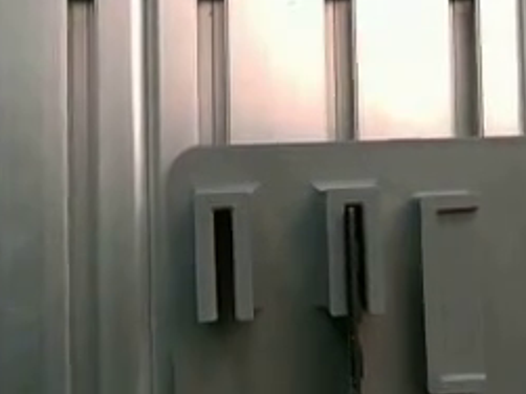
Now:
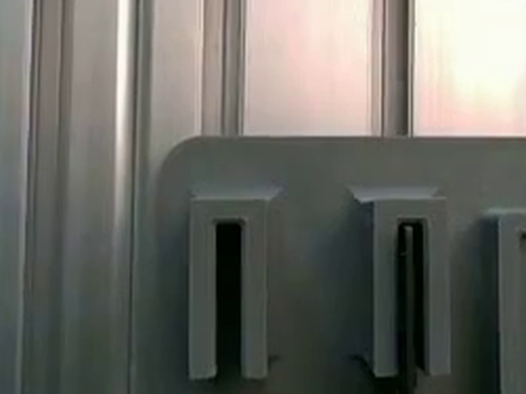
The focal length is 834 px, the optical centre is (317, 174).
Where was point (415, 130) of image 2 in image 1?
[360, 135]
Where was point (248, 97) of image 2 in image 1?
[233, 114]
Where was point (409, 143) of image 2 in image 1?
[354, 146]
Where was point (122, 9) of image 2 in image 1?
[135, 50]
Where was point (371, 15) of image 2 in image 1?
[324, 48]
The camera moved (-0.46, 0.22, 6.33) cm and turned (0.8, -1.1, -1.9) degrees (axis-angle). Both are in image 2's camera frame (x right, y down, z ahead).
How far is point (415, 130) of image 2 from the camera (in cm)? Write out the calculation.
In image 1: (360, 135)
Lens distortion: small
Without the rotation = (360, 135) rotated by (-0.8, 1.1, 1.9) degrees = (377, 148)
Disparity in x = 377 - 415 = -38 px
Pixels from centre = 377 - 317 = 60 px
Depth = (focal length * move right - pixels from centre * move ahead) / disparity = (834 * (-0.46) - 60 * 6.33) / (-38) = (-383.64 - 379.8) / (-38) = -763.44 / (-38) = 20.1 cm
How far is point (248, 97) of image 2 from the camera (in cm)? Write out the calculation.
In image 1: (233, 114)
Lens distortion: small
Without the rotation = (233, 114) rotated by (-0.8, 1.1, 1.9) degrees = (251, 123)
Disparity in y = 123 - 97 = 26 px
Pixels from centre = 123 - 174 = -51 px
Depth = (focal length * move down - pixels from centre * move ahead) / disparity = (834 * 0.22 - (-51) * 6.33) / 26 = (183.48 - (-322.83)) / 26 = 506.31 / 26 = 19.5 cm
